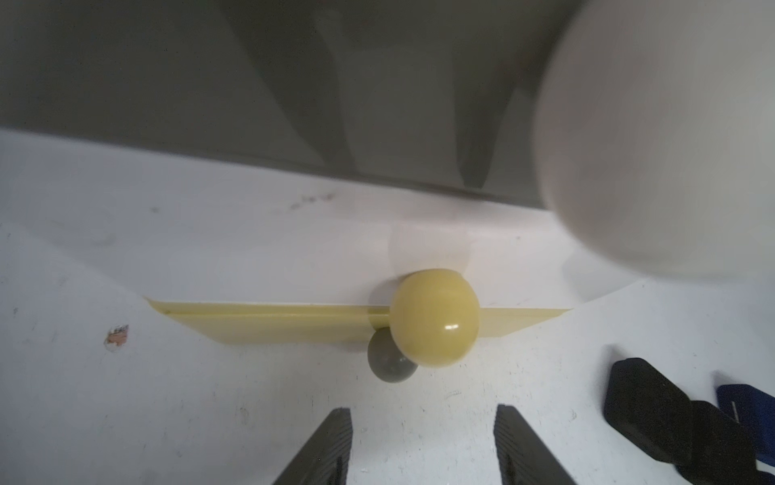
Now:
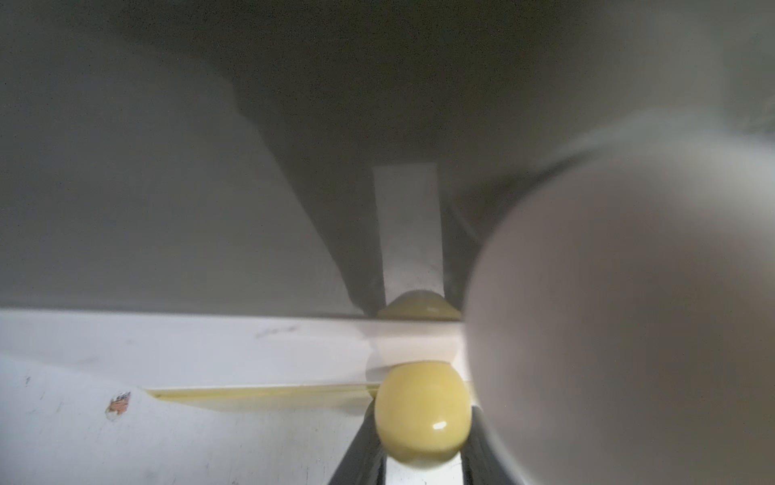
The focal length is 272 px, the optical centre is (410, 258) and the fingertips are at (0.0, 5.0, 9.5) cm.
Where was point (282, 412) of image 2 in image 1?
[284, 344]
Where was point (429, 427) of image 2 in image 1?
[442, 328]
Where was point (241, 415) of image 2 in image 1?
[244, 347]
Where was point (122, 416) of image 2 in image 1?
[122, 348]
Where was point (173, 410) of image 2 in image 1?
[175, 341]
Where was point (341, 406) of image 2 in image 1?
[342, 342]
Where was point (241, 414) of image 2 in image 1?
[244, 348]
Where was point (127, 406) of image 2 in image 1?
[126, 338]
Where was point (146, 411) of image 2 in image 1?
[147, 342]
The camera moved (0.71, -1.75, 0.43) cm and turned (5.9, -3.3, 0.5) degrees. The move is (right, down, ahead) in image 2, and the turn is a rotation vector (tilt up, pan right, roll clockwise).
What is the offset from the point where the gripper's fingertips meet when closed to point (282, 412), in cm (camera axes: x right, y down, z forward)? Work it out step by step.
In image 1: (284, 344)
Lens distortion: small, but non-square pixels can throw off triangulation
Depth: about 16.2 cm
Right of the camera: about -7.7 cm
Down from the camera: about 8.6 cm
From the fingertips = (right, down, depth) - fingertips = (-7.7, 8.6, 16.2) - (0.0, 5.0, 9.5) = (-7.7, 3.6, 6.7) cm
Would the fingertips close on that exact spot? no
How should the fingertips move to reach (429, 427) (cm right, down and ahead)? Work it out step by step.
In image 1: (442, 328)
Lens distortion: small, but non-square pixels can throw off triangulation
Depth: about 7.9 cm
Right of the camera: about 0.5 cm
Down from the camera: about 4.6 cm
From the fingertips = (right, down, depth) - fingertips = (0.5, 4.6, 7.9) - (0.0, 5.0, 9.5) = (0.5, -0.4, -1.6) cm
Would the fingertips close on that exact spot? maybe
